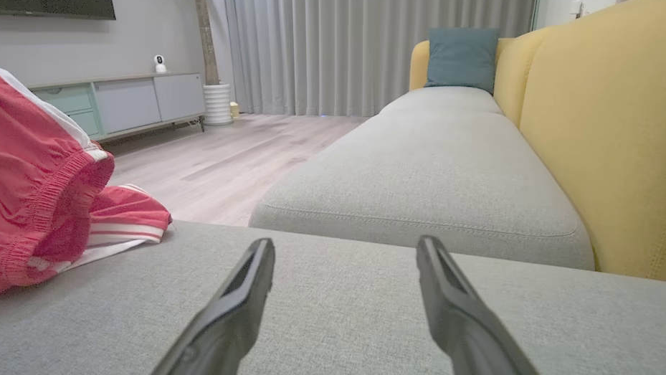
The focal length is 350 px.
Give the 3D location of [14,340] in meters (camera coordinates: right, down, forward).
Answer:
(-0.235, 0.112, 0.248)

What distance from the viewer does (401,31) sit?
347.0cm

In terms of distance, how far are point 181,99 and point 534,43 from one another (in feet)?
8.198

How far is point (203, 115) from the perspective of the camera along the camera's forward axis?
3.309 m

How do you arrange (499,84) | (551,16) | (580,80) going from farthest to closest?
(551,16)
(499,84)
(580,80)

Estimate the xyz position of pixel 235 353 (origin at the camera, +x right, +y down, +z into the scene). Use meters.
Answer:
(-0.022, 0.037, 0.075)

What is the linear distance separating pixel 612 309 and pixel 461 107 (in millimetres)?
1347

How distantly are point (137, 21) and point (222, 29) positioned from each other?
1.091 metres

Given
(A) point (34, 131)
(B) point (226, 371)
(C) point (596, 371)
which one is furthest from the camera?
(A) point (34, 131)

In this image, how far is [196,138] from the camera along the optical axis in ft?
9.637

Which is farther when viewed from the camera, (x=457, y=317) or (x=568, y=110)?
(x=568, y=110)

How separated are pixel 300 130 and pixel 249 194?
1588 mm

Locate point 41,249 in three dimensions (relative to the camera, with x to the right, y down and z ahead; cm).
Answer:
(-26.2, 5.6, 31.3)

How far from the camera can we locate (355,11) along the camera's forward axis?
11.592 ft

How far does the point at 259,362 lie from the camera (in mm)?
215

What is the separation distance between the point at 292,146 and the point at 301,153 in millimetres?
205

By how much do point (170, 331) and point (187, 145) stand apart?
8.853ft

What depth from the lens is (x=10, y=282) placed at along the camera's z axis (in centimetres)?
28.2

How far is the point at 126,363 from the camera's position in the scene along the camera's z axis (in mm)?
221

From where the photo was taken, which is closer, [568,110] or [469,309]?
[469,309]

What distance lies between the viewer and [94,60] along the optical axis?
8.371 feet

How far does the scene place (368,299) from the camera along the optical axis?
0.274 m
